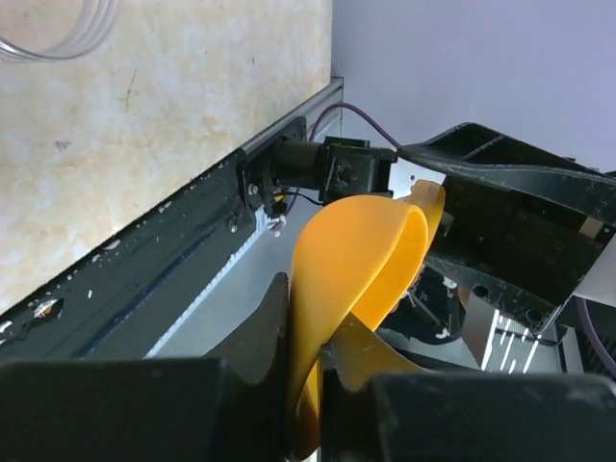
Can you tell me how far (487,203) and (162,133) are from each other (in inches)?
10.10

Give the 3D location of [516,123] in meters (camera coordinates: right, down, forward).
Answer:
(0.357, -0.184, 0.711)

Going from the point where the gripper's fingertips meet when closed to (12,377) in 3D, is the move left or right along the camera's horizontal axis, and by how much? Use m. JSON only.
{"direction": "left", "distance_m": 0.023}

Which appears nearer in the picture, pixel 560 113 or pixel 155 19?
pixel 155 19

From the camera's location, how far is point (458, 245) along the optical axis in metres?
0.264

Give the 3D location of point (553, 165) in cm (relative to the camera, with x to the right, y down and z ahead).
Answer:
(13.7, -3.7, 23.1)

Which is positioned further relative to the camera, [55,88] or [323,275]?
[55,88]

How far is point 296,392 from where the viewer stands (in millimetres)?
94

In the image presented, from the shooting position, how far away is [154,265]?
36.4 cm

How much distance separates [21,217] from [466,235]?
275 millimetres

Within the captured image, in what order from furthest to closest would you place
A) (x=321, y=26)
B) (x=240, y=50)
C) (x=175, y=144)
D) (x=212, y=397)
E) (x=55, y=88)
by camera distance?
1. (x=321, y=26)
2. (x=240, y=50)
3. (x=175, y=144)
4. (x=55, y=88)
5. (x=212, y=397)

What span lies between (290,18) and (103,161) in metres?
0.350

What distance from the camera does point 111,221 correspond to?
0.310 m

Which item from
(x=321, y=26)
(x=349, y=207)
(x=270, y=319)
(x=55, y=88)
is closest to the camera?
(x=270, y=319)

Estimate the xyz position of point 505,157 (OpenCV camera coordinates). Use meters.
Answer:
(0.113, -0.042, 0.237)

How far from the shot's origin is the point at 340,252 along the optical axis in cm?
11.9

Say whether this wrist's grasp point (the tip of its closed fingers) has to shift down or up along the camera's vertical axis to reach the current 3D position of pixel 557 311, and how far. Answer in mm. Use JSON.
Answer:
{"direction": "down", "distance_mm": 27}

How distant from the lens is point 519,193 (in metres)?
0.252

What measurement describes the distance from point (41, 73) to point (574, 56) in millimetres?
707

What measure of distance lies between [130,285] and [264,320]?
27.6cm

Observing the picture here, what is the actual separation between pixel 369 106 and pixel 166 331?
579 mm

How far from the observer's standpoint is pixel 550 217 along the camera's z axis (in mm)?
243

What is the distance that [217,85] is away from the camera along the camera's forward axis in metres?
0.406

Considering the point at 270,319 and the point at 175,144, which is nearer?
the point at 270,319

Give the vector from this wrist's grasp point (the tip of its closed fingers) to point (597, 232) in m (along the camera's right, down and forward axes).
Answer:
(0.160, -0.019, 0.078)

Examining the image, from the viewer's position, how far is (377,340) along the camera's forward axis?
0.297ft

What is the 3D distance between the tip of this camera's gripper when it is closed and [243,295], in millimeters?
409
